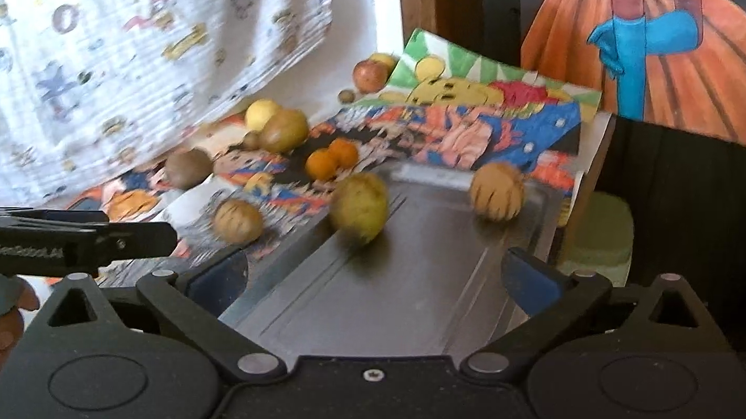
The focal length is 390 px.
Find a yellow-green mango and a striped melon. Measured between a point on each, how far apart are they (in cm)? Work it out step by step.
Yellow-green mango: pixel (359, 209), depth ≈ 31.9 cm
Striped melon: pixel (497, 197), depth ≈ 31.9 cm
Gap across the image ≈ 11.6 cm
Depth gap = 31.9 − 31.9 = 0.0 cm
Total distance = √(gap across the image² + depth gap²) = √(11.6² + 0.0²) = 11.6 cm
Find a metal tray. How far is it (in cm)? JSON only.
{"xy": [422, 293], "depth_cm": 27.5}
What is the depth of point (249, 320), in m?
0.261
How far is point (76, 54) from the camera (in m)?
0.352
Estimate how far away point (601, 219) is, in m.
0.711
